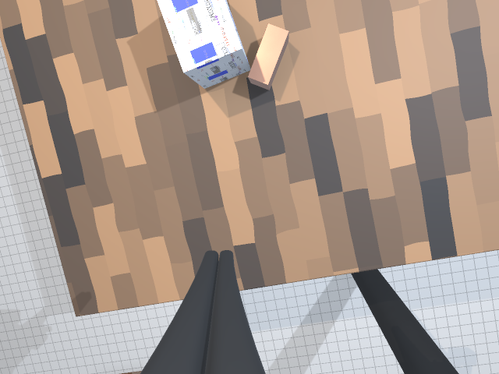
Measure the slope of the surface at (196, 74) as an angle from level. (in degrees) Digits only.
90
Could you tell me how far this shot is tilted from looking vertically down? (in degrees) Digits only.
9
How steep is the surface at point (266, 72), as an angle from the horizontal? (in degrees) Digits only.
0
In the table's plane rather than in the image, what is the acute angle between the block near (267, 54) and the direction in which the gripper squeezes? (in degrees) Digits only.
68
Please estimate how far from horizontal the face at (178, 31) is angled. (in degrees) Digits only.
0
